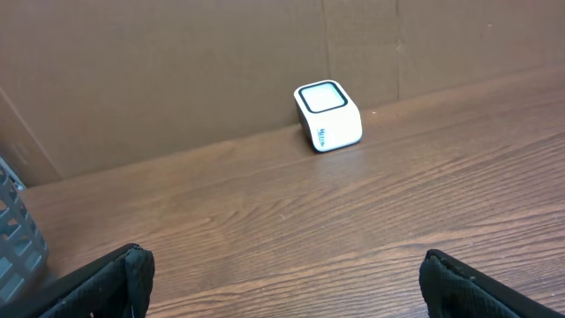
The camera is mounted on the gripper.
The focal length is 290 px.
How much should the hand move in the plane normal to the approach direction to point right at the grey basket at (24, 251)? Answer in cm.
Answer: left 28.2 / down 15.3
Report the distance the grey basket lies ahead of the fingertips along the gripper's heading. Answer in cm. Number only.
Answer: 16.2
